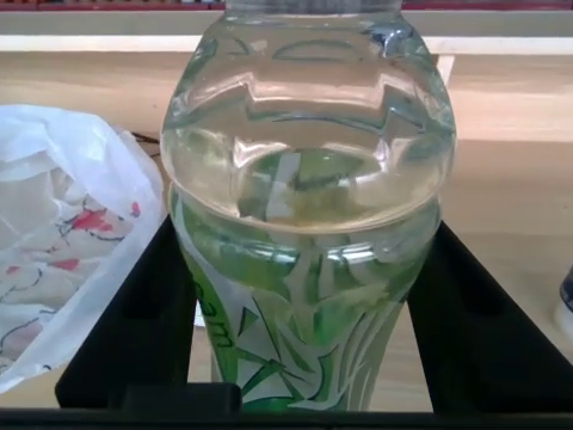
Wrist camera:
> Find the distance between the spot at pixel (488,237) and the camera. (in cm) Just the number.
45.1
> Please report the distance between the lens and the spot at pixel (13,271). (in cm) Just the number.
39.7
> Give me the range from the camera to the spot at pixel (75,195). (in cm) Just the number.
48.0
> Is the gap between the camera and the spot at pixel (22,85) smaller than 30cm?
no
> Let me check the distance from the spot at pixel (22,85) to the spot at pixel (71,105). (in cm) Just the number.
7.9
> The spot at pixel (56,19) further away than the spot at pixel (71,105)?
no
> What distance separates the spot at pixel (45,66) from the camera? (in cm) Just the number.
58.3
